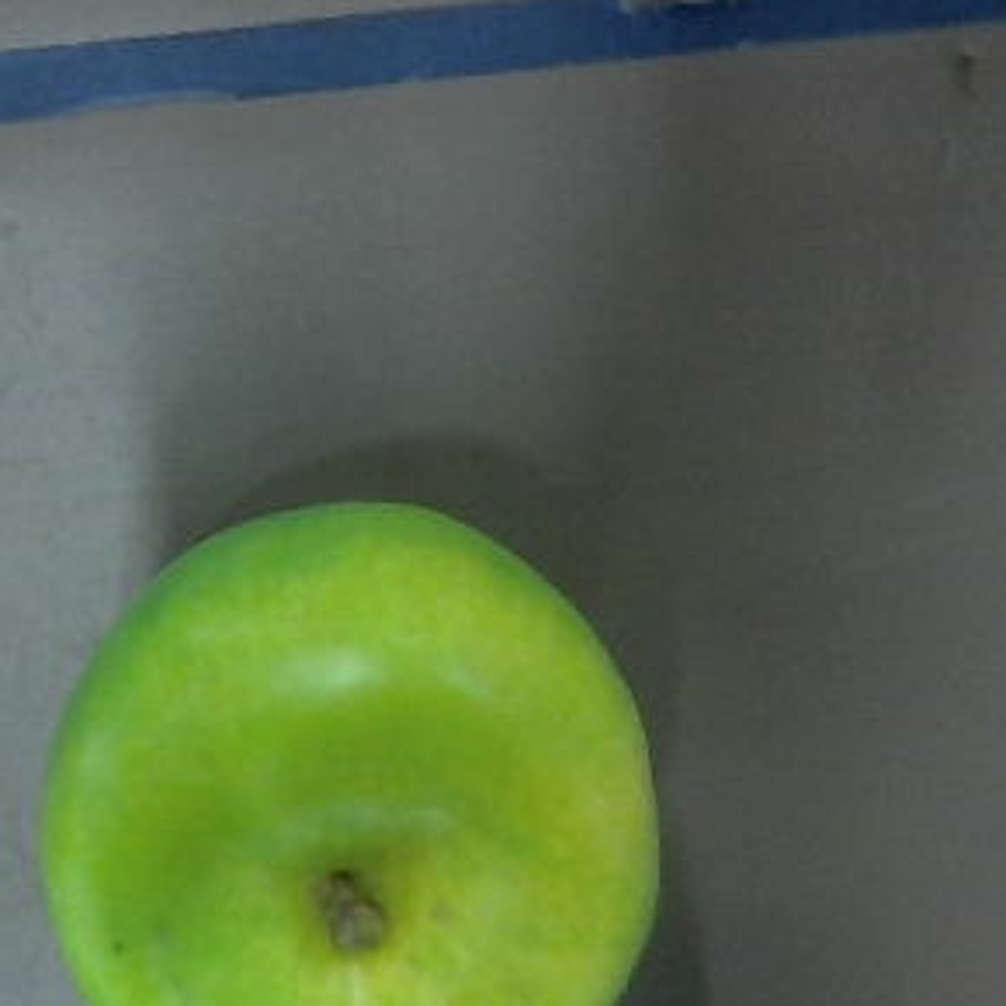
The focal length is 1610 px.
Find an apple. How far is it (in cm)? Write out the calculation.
Pixel: (352, 806)
Endpoints: (45, 890), (647, 769)
Size in the image = sqrt((647 - 45)^2 + (890 - 769)^2) = 614 px
Real size ≈ 7.5 cm
Depth = focal length * real size / size in the image = 1610 * 7.5 / 614 = 19.7 cm
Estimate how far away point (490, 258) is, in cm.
23.6
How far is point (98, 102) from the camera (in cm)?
23.2
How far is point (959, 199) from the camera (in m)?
0.233
